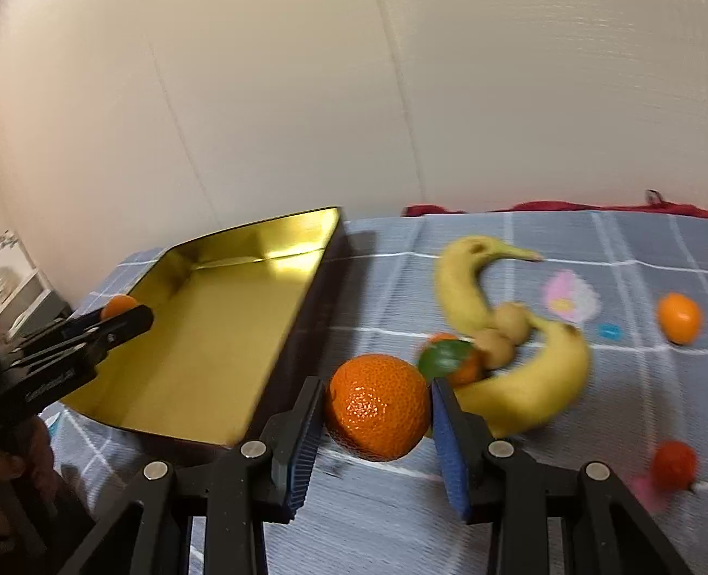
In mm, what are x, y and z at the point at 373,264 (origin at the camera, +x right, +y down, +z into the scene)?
(20, -23, 338)

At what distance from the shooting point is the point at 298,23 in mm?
314

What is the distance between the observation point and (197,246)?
1.389 ft

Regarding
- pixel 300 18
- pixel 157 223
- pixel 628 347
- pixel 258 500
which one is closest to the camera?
pixel 258 500

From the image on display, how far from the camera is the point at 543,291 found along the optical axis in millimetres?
244

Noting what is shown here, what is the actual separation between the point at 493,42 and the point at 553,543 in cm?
42.6

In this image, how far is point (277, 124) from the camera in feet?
1.379

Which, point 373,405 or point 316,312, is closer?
point 373,405

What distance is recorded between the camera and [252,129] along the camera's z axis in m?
0.437

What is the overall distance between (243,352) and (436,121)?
0.326 m

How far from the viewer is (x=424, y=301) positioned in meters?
0.274

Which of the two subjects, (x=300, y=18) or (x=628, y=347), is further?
(x=300, y=18)

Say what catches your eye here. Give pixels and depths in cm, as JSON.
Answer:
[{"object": "cloth", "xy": [383, 542], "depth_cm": 13.6}, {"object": "leafy mandarin", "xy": [454, 362], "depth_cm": 17.2}]

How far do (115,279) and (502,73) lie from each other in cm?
75.8

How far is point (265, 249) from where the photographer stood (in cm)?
40.6

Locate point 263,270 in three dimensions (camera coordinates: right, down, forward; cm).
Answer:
(-11.0, -2.1, 39.5)

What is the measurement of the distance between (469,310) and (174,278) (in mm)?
398

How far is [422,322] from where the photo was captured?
0.841ft
